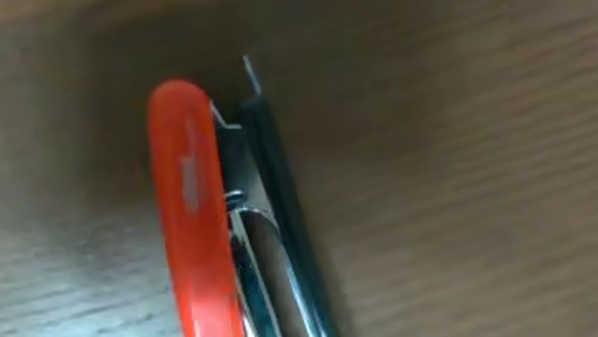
**Where along the depth axis is the spot at pixel 317,215, counting from the camera? (Unit: centimeters)**
15.5 centimetres

**For this image, determine the depth of the spot at pixel 99,266. (Unit: centimeters)**
14.4 centimetres

**Estimate the real-world distance between the spot at pixel 317,215 and the spot at pixel 207,161. (Unit: centimeters)**
4.2 centimetres

**Is the distance from the camera to the spot at pixel 185,265 greater than the distance to the spot at pixel 443,215? (yes/no)**
No

**How much distance lies between the spot at pixel 85,169 and the spot at pixel 99,266, point to point? (Unit: centimeters)**
2.8 centimetres

